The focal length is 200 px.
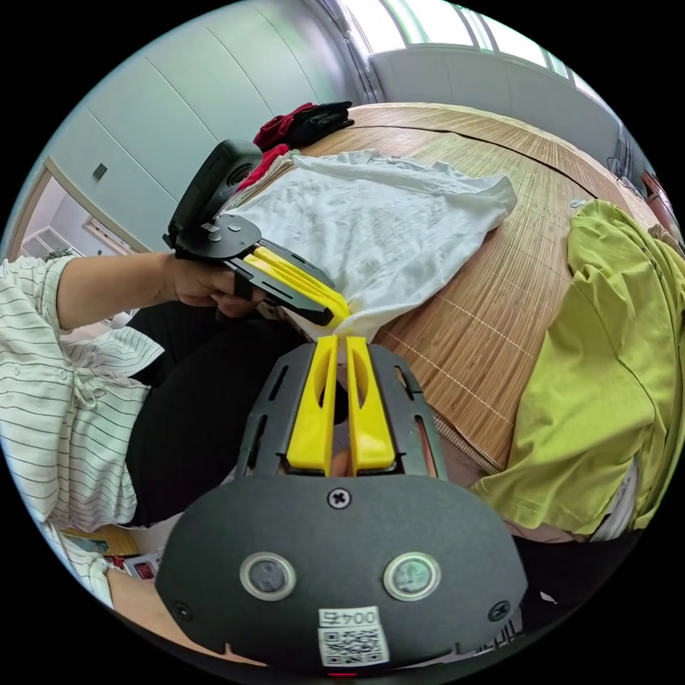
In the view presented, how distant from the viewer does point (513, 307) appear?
222mm

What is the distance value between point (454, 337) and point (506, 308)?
0.095m

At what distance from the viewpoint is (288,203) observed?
43.2 cm

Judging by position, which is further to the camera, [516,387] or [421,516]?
[516,387]

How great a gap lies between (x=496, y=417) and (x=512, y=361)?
0.075 metres

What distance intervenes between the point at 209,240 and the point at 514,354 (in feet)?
1.423

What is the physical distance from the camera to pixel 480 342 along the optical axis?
225mm

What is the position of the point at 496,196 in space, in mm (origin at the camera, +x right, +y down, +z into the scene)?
(281, -279, 237)

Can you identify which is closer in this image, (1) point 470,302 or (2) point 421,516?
(2) point 421,516

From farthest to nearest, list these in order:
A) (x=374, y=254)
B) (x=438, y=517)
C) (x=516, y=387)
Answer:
(x=374, y=254) → (x=516, y=387) → (x=438, y=517)

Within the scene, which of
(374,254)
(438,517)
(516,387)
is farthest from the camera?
(374,254)

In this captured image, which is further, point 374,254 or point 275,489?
point 374,254

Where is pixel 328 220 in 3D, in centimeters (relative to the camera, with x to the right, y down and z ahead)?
(-3.3, -27.9, 38.2)

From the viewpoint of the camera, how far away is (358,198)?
389 millimetres

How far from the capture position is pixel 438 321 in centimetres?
25.4

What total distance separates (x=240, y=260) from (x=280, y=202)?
1.130 feet

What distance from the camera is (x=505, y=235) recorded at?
0.850 ft

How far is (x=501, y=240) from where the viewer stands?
0.849ft

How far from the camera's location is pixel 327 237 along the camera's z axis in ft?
1.198

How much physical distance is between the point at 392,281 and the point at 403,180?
0.992ft

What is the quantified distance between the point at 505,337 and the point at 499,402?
85 millimetres

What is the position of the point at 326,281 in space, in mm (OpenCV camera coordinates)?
(-26, -102, 293)

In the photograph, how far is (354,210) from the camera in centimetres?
37.6
